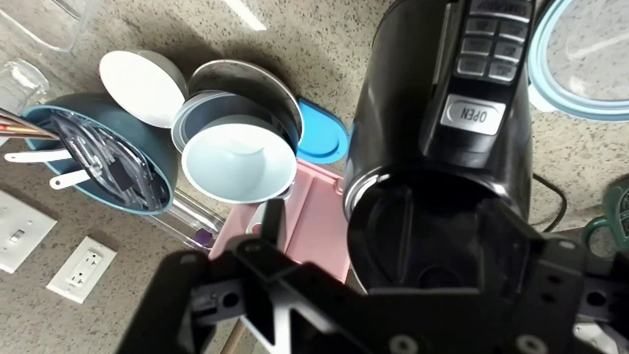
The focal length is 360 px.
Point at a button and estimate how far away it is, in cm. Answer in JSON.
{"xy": [477, 45], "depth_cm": 18.5}
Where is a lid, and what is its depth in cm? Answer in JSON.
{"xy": [324, 145], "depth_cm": 56.4}
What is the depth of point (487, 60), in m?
0.18
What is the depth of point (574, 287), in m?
0.09
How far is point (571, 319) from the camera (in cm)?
7.9
